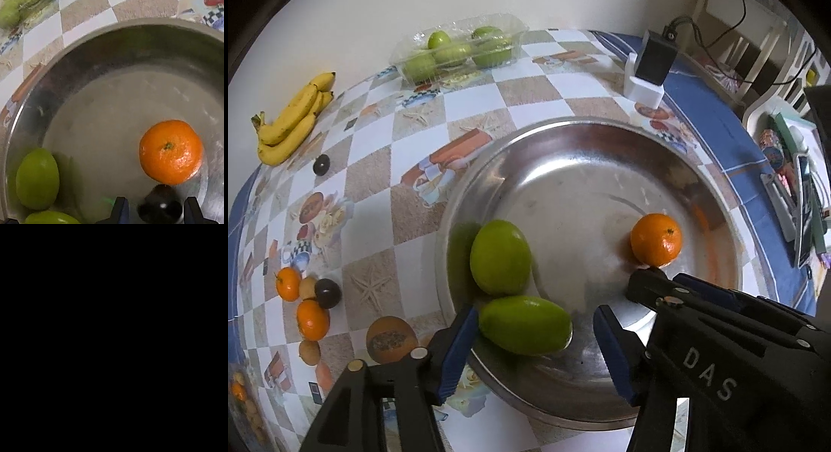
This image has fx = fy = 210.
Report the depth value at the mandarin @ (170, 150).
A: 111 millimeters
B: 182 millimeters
A: 111 millimeters
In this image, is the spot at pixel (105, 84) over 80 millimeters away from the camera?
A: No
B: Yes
B: Yes
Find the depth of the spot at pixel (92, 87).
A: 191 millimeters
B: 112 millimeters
A: 191 millimeters
